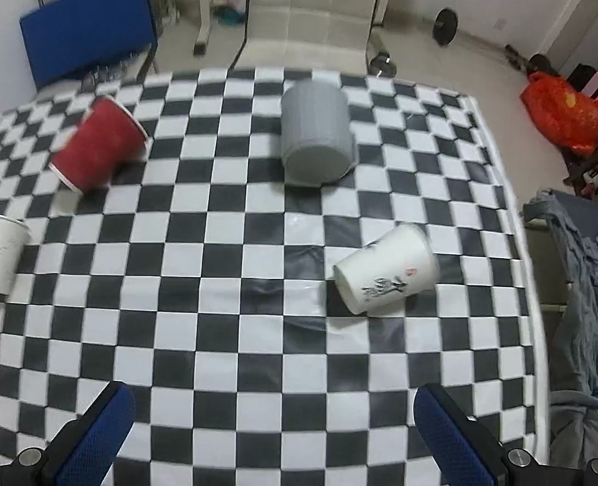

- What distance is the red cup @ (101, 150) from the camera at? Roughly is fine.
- Around 0.35 m.
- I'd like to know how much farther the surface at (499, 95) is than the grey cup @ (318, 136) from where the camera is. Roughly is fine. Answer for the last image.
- Around 1.48 m.
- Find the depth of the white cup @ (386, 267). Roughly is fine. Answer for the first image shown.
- Around 0.31 m.
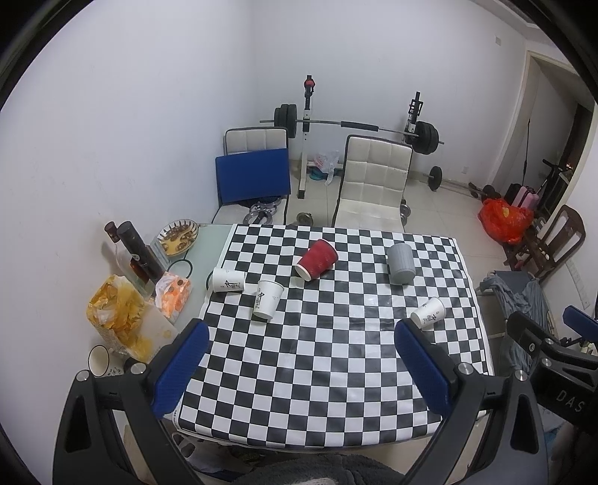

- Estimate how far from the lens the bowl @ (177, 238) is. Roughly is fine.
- Around 0.79 m.
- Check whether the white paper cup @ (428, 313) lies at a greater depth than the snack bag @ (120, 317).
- Yes.
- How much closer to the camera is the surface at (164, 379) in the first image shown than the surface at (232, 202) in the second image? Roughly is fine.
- 1.13 m.
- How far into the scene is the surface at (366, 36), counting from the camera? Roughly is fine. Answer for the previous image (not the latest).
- Around 0.99 m.
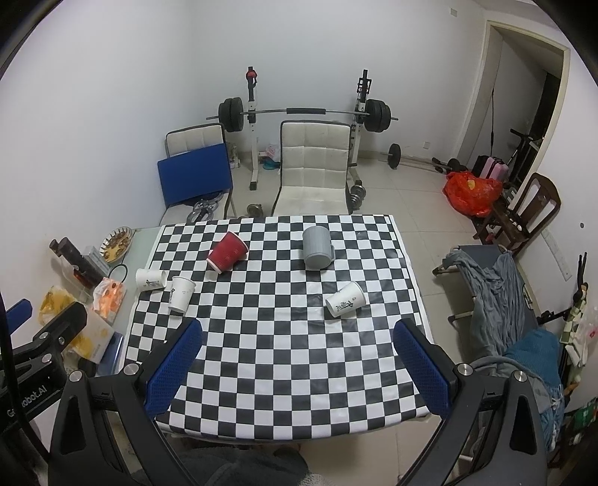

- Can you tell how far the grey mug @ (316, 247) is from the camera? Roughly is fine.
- Around 0.66 m.
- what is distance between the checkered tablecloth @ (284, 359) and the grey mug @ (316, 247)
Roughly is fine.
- Around 0.32 m.
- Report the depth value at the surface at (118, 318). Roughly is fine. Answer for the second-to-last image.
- Around 0.35 m.
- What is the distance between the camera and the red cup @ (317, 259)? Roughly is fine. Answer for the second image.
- Around 0.67 m.
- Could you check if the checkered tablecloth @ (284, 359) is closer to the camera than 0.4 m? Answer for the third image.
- No.
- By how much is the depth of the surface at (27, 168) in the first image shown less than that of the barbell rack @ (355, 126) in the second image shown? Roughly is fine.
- 1.40 m.
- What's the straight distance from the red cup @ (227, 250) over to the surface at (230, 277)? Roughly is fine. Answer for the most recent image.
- Around 0.08 m.
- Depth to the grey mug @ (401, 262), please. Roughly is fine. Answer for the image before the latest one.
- Around 0.65 m.
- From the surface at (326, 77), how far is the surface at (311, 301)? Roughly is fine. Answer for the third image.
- Around 2.19 m.
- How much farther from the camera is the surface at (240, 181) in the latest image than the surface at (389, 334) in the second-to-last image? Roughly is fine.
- 1.63 m.
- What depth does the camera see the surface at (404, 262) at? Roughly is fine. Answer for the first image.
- Around 0.31 m.
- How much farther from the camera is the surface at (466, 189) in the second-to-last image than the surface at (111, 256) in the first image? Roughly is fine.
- 2.11 m.
